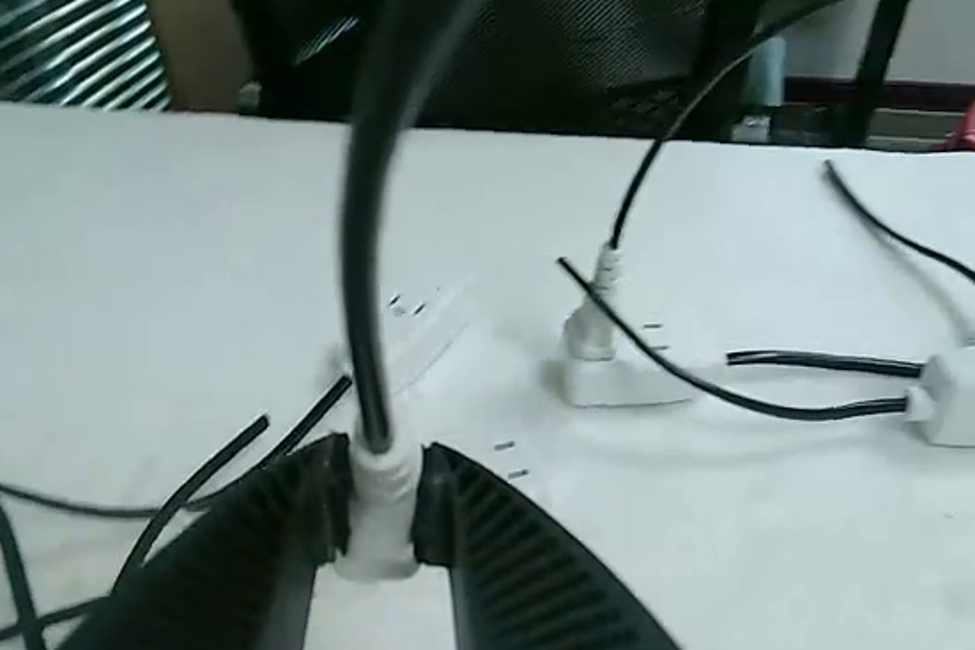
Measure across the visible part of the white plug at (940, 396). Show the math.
Actual size ≈ 3.0 cm
Edge pixels: (940, 355), (940, 445)
Size in the image = 445 − 355 = 90 px
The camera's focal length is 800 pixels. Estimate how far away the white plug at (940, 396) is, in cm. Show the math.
Depth = focal length × actual size ÷ size in the image = 800 × 3.0 ÷ 90 = 26.7 cm
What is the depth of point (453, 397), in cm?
29.6
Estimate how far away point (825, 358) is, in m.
0.29
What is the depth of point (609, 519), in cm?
25.2
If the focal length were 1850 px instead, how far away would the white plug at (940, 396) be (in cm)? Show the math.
Depth = focal length × actual size ÷ size in the image = 1850 × 3.0 ÷ 90 = 61.7 cm
